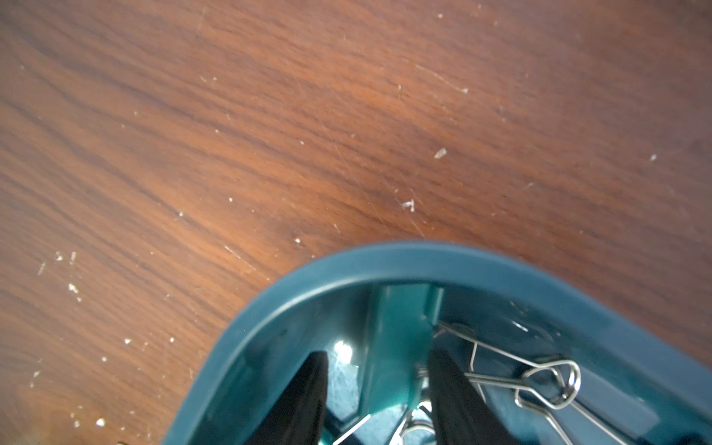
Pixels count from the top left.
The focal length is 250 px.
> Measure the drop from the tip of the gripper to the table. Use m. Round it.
Approximately 0.02 meters.
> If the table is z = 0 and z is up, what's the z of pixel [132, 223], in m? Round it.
Approximately 0.00 meters.
